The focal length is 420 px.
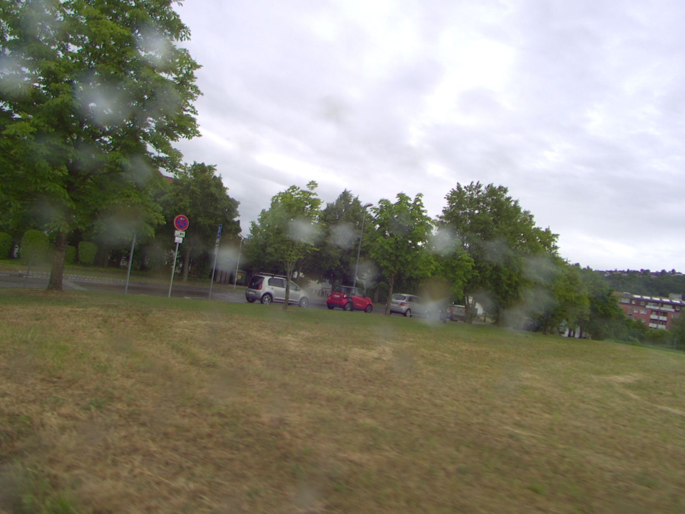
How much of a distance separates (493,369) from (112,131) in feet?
38.7

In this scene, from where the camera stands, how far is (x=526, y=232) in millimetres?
33305

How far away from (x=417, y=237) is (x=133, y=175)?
1519cm

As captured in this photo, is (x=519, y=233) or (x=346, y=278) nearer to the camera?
(x=519, y=233)

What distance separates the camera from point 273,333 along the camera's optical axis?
9.86 m

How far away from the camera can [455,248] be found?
2864 centimetres

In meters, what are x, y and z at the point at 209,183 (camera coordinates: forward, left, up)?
(24.07, 7.60, 4.03)

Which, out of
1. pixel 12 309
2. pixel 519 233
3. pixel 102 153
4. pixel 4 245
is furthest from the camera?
pixel 519 233

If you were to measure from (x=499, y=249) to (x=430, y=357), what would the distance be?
22719 mm

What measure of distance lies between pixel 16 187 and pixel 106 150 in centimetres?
242

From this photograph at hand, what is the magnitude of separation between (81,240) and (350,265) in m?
21.8

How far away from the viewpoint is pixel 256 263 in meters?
36.6

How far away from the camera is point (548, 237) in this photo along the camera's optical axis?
34.7 meters

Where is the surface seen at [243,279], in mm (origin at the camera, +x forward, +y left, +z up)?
(36415, 8615, -1934)

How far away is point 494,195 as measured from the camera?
107 feet

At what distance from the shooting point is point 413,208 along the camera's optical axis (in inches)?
977

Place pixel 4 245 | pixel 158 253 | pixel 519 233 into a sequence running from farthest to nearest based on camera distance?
pixel 519 233 > pixel 158 253 > pixel 4 245

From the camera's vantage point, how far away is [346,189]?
147 feet

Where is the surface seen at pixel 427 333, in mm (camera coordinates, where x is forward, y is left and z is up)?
(17084, -3402, -2959)

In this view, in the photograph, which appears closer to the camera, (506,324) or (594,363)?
(594,363)

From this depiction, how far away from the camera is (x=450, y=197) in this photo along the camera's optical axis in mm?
31950

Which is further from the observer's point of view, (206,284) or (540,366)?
(206,284)

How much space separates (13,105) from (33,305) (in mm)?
4851
